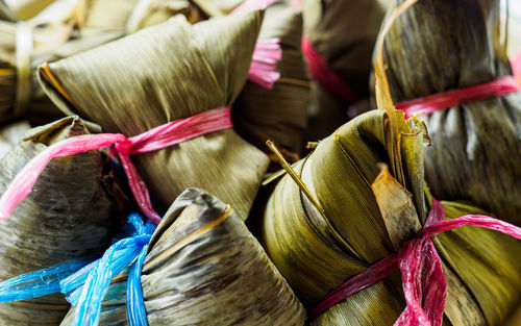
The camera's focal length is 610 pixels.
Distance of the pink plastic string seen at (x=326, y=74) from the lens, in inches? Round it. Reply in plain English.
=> The camera sees the pink plastic string seen at (x=326, y=74) at a depth of 12 inches.
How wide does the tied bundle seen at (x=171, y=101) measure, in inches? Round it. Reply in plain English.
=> For the tied bundle seen at (x=171, y=101), the width is 3 inches.
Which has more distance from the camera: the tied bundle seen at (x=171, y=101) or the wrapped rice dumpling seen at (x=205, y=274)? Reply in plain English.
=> Ranking the wrapped rice dumpling seen at (x=205, y=274) and the tied bundle seen at (x=171, y=101) by depth, the farther comes out as the tied bundle.
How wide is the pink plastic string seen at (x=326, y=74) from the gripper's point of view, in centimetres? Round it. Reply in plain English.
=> The estimated width of the pink plastic string seen at (x=326, y=74) is 1 centimetre.
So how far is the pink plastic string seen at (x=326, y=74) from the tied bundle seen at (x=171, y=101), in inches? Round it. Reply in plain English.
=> The pink plastic string seen at (x=326, y=74) and the tied bundle seen at (x=171, y=101) are 4 inches apart.
